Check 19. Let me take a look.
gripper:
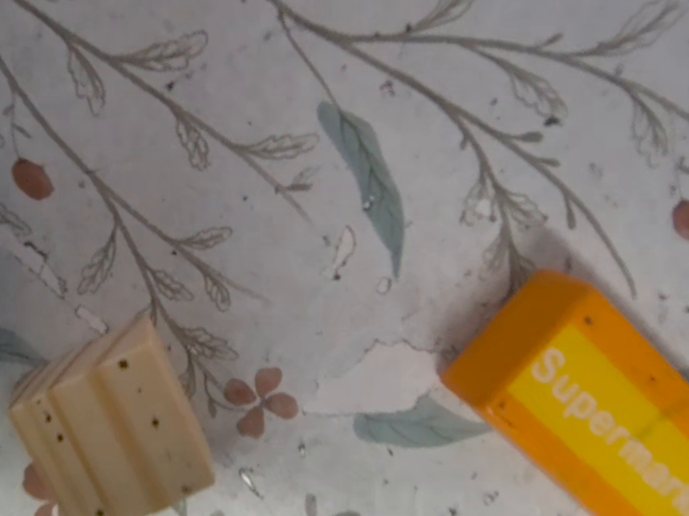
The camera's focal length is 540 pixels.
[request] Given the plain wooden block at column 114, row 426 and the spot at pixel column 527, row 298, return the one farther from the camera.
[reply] spot at pixel column 527, row 298
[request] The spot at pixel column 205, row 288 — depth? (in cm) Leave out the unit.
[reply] 10.4
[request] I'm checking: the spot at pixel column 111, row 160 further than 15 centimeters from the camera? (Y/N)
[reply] N
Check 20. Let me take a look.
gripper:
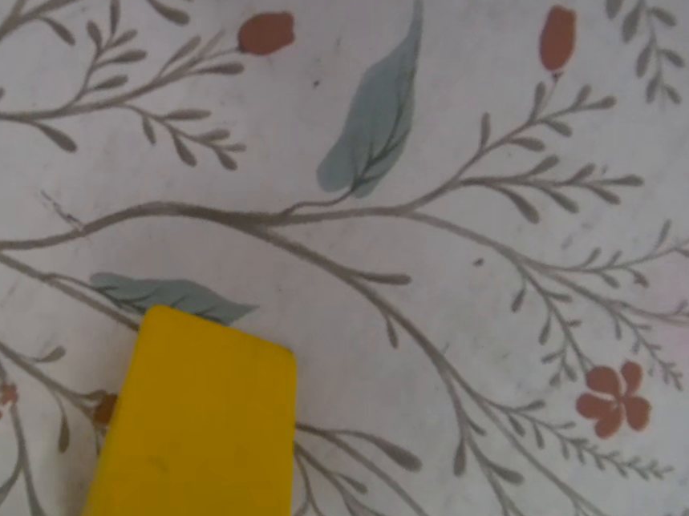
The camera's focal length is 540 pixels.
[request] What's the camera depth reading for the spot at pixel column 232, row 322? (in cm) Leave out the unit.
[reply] 9.9
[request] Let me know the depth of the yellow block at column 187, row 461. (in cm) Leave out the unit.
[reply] 7.7
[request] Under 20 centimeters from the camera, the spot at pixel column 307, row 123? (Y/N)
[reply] Y
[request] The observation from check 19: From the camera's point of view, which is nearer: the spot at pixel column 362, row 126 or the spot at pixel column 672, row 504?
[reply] spot at pixel column 362, row 126
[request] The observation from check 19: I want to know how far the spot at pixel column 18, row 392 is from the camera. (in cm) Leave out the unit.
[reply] 8.8
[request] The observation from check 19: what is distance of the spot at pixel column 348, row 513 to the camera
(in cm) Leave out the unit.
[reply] 12.7
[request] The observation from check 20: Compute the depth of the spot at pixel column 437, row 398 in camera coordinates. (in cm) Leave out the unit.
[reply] 11.5
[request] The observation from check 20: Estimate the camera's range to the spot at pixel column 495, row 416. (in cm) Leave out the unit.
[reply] 11.9
